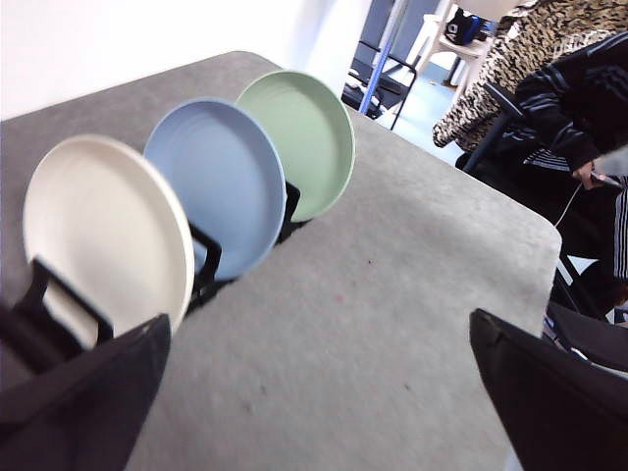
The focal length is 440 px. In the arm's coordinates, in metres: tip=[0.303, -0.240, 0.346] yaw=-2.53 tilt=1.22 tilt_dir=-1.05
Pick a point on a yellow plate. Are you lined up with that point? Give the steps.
Yellow plate: at (99, 231)
Going straight down, the gripper lands: below the image
Error right in the image ≈ -0.176 m
Error up in the image ≈ 0.268 m
Image right, in the arm's axes = (cos(yaw), sin(yaw)) = (cos(-2.53), sin(-2.53)) = (-0.819, -0.574)
Image up, in the arm's axes = (-sin(yaw), cos(yaw)) = (0.574, -0.819)
Move = error right * image right + error up * image up = -0.176 * (-0.819, -0.574) + 0.268 * (0.574, -0.819) = (0.298, -0.118) m
Goal = tip + move = (0.303, -0.240) + (0.298, -0.118) = (0.601, -0.358) m
Distance to move = sqrt(0.298^2 + (-0.118)^2) = 0.321 m
Lined up (within 0.02 m)? 0.321 >= 0.02, so no
